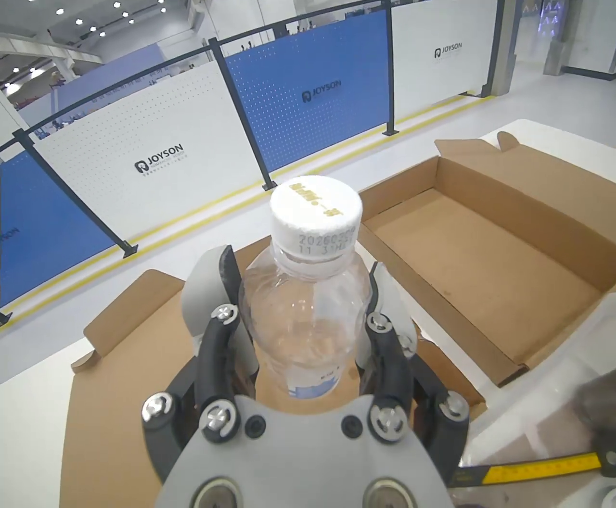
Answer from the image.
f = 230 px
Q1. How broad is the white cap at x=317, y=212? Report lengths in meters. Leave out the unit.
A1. 0.030

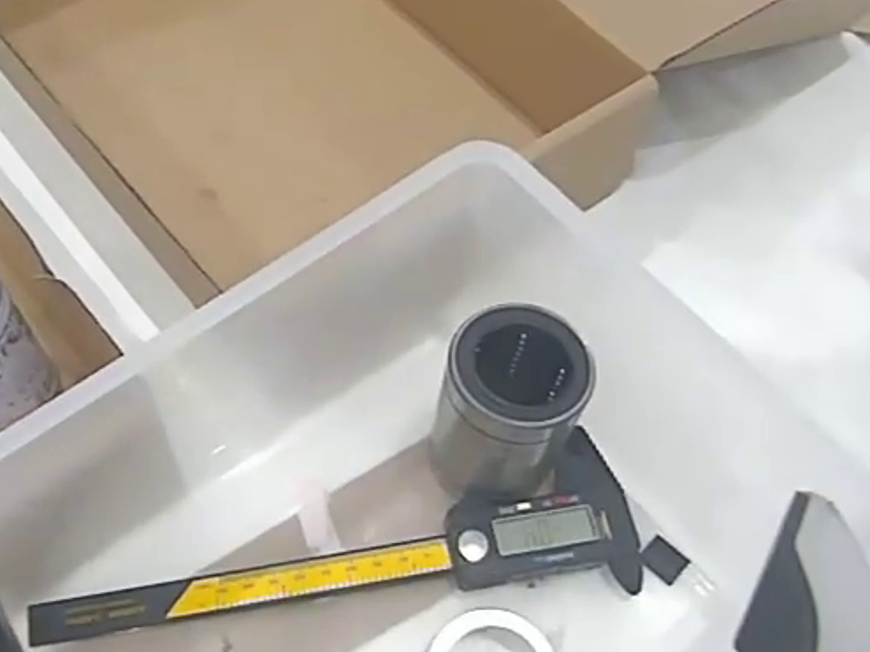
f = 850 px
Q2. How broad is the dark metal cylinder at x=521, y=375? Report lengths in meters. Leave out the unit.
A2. 0.046

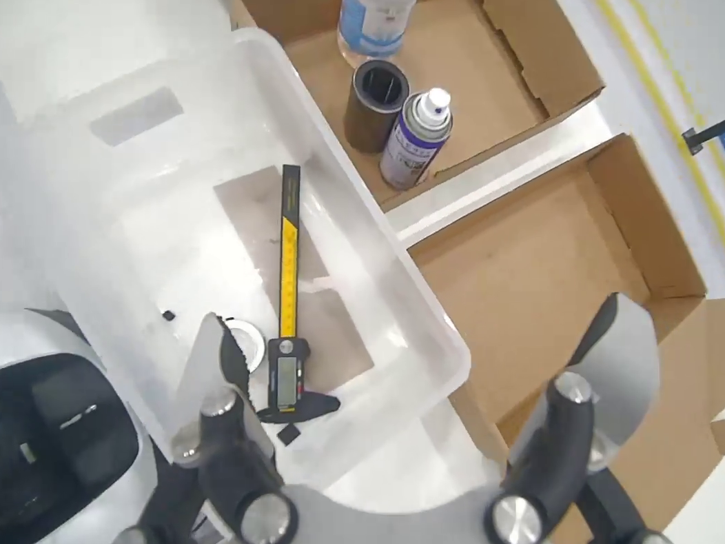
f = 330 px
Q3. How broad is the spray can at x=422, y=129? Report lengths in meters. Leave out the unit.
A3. 0.041

